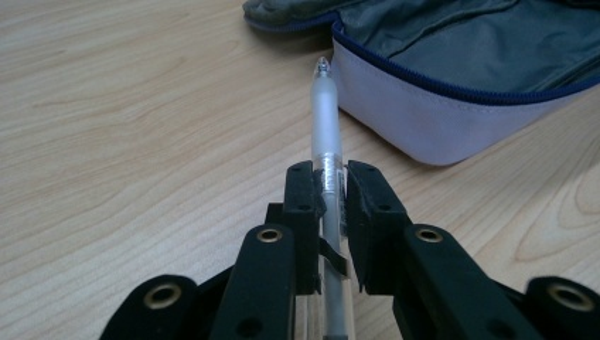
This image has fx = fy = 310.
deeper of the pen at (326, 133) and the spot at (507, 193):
the spot at (507, 193)
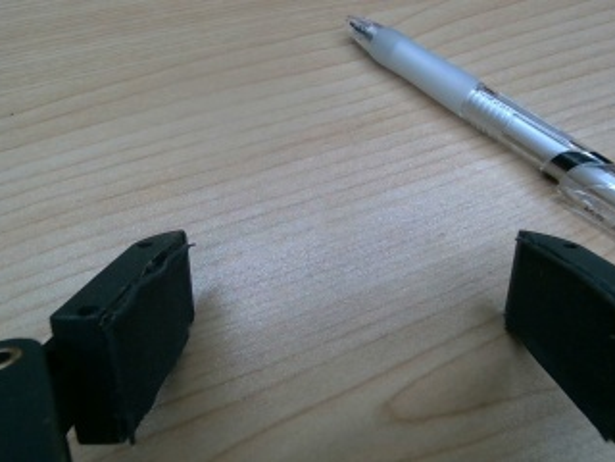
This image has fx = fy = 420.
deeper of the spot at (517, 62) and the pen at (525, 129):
the spot at (517, 62)
